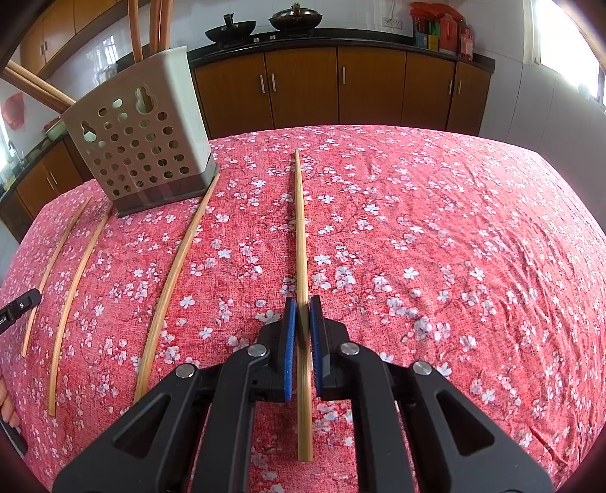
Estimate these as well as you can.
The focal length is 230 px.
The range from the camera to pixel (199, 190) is 211 mm.
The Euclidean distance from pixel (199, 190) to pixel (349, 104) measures 1277 mm.
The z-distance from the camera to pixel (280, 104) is 1122 mm.
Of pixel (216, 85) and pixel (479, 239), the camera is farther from pixel (216, 85).
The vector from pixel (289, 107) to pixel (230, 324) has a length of 1309 mm.
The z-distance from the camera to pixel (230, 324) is 128 mm.
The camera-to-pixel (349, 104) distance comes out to 1162 mm.
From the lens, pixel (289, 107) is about 1144 mm away.
